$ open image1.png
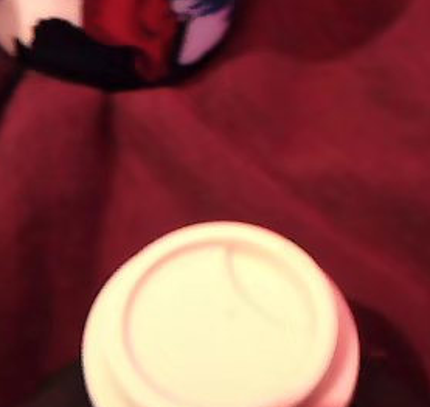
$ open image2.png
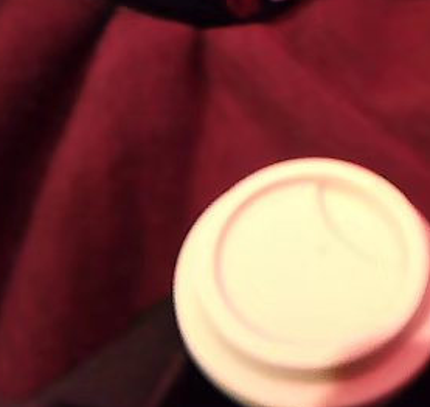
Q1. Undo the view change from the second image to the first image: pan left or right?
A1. Left

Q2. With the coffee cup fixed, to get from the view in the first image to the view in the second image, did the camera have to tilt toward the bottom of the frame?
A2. Yes

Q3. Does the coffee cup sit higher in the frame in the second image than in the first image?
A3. Yes

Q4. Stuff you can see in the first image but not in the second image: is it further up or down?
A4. Up

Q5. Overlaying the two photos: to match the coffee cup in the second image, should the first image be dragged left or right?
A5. Right

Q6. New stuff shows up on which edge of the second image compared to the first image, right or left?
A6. Left

